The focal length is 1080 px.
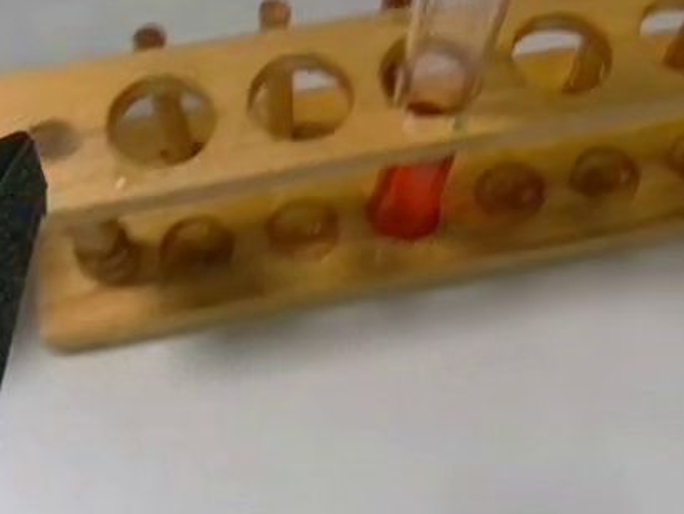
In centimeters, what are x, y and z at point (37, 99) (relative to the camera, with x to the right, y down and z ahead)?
(-6.4, -3.4, 23.0)

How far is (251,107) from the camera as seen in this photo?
232 mm

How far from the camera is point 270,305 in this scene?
0.970 feet

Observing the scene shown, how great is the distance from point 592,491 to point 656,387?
0.113 ft

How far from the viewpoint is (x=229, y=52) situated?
0.23m

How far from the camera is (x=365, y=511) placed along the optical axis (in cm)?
28.3

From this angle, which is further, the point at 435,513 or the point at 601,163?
the point at 601,163

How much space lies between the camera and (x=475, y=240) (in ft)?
0.97

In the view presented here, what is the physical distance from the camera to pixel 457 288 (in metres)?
0.31

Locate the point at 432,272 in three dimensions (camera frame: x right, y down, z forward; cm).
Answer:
(2.5, 0.4, 29.7)

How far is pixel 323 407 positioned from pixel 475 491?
4.6 centimetres

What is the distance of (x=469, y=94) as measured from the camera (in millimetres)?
226

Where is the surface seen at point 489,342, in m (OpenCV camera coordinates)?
(0.041, 0.023, 0.300)

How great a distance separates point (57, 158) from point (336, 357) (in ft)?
0.34

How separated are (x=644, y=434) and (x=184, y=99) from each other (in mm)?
152

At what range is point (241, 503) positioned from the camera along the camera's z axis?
284 mm

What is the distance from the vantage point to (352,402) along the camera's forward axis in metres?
0.29

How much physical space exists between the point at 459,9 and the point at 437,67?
0.063 ft

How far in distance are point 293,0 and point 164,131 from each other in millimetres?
119
